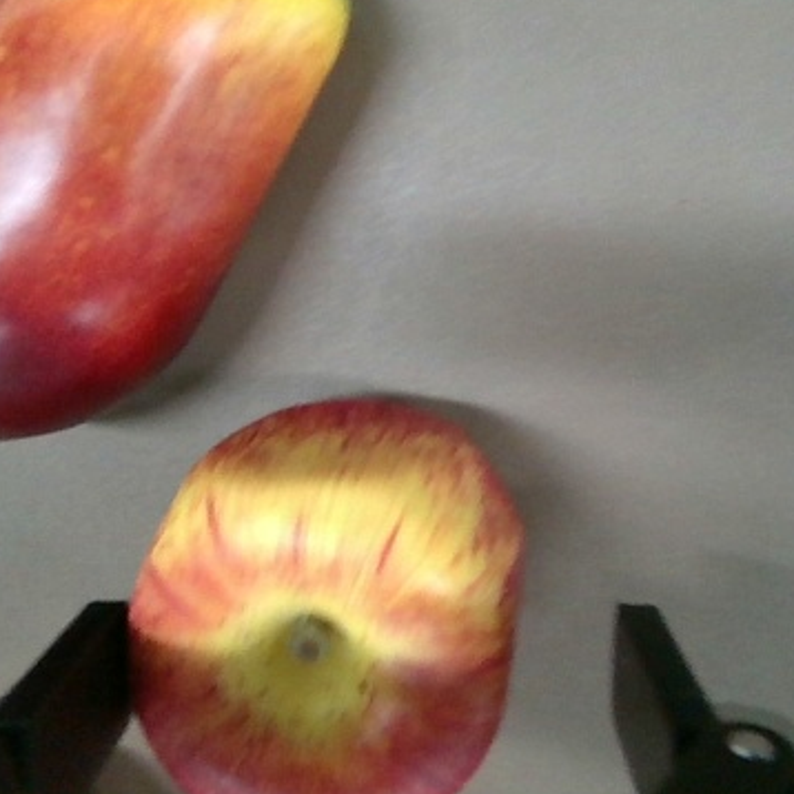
To get the red-and-yellow mango more centred, should the arm rotate the camera a bit right? no
Suppose someone pokes the red-and-yellow mango so it slides right in the picture; does it go toward the centre or away from the centre of the frame? toward the centre
